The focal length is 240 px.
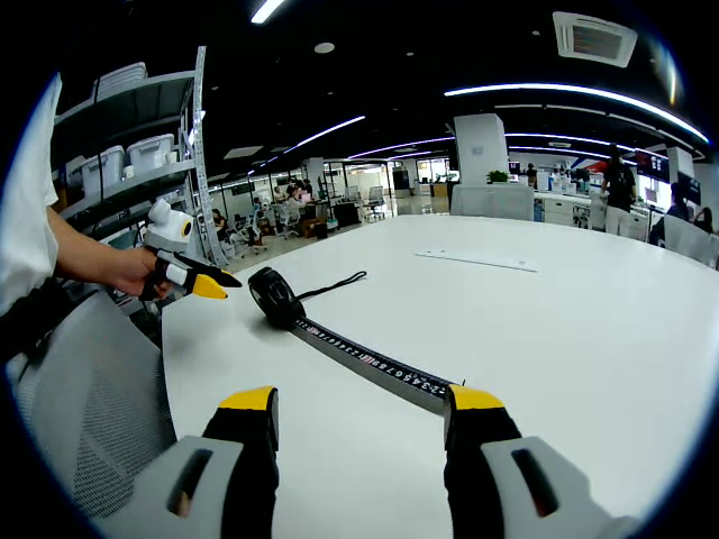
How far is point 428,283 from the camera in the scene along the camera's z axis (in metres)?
0.419

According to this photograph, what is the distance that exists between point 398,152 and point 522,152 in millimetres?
3529

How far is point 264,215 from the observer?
5047 mm

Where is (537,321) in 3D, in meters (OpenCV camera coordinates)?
(0.233, 0.060, 0.253)

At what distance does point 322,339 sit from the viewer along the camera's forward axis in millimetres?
283

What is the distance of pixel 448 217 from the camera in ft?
3.464

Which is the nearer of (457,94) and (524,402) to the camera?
(524,402)

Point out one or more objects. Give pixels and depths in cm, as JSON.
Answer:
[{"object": "case", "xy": [274, 298], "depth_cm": 31.8}]

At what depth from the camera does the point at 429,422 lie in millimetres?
166

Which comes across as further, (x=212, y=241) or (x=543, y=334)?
(x=212, y=241)

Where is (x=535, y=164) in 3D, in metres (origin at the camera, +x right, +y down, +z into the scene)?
(4.601, -3.017, 4.608)

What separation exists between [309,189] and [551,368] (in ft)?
17.525

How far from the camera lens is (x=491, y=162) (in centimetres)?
409.0

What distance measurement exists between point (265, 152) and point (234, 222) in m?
1.888

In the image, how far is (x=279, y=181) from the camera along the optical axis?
5239 millimetres

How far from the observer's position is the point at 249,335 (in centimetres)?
33.1

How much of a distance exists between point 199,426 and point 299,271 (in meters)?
0.453

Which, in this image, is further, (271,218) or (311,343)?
(271,218)
